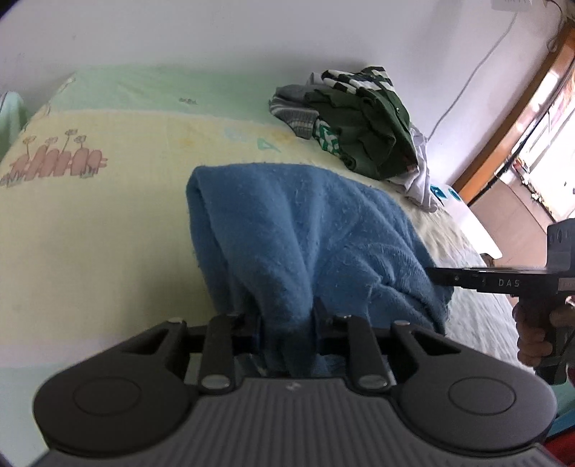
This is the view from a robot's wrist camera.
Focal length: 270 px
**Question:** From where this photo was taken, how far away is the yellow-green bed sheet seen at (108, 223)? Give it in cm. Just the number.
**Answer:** 17.7

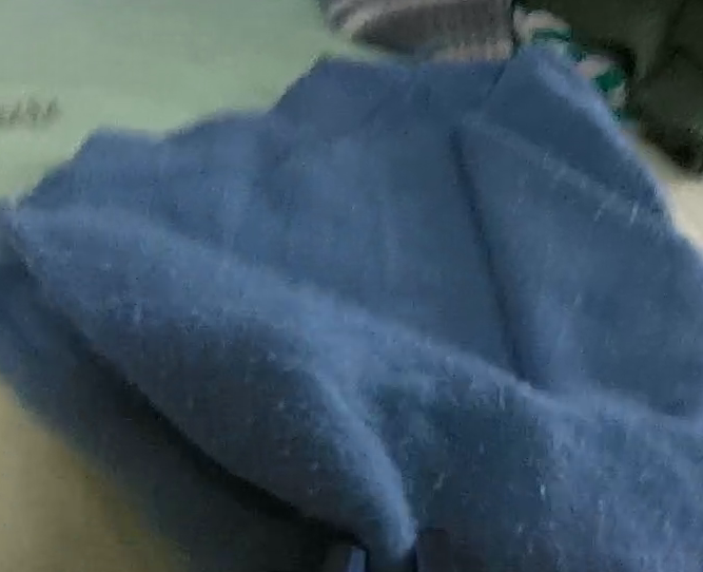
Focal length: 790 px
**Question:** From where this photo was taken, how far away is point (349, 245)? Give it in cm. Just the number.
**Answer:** 25.6

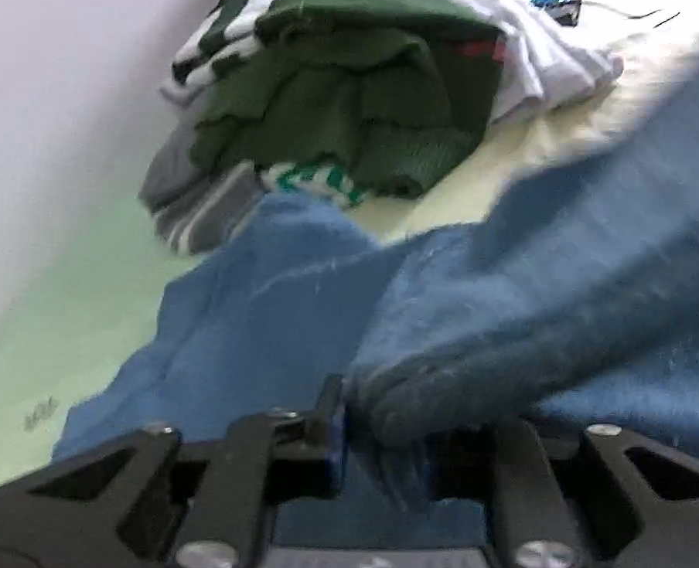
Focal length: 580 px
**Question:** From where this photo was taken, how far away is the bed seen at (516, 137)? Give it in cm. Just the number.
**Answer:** 36.2

